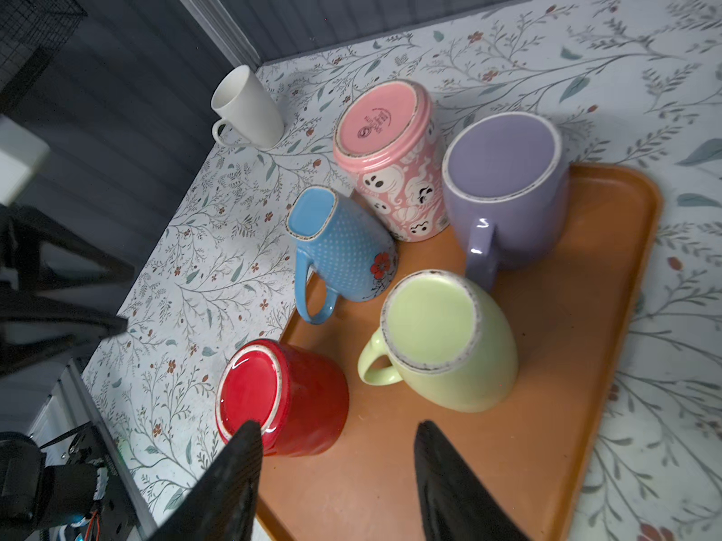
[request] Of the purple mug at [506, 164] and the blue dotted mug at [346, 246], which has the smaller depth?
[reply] the purple mug
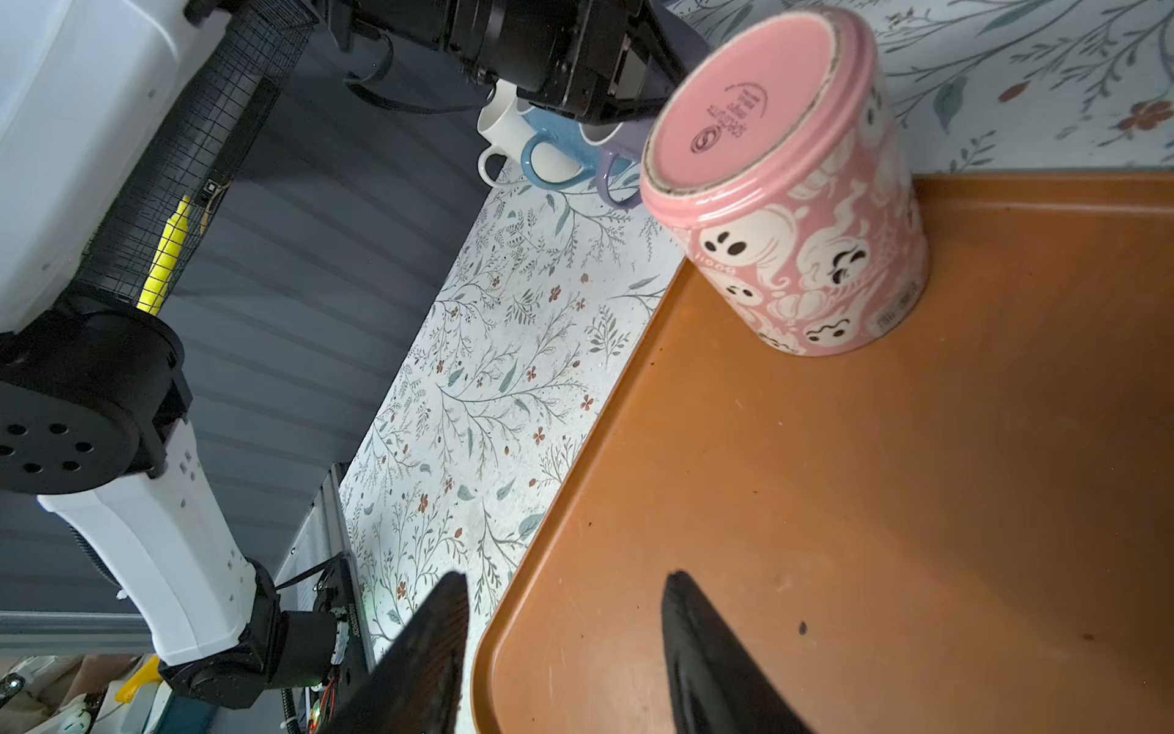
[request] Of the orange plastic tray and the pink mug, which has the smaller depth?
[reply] the pink mug
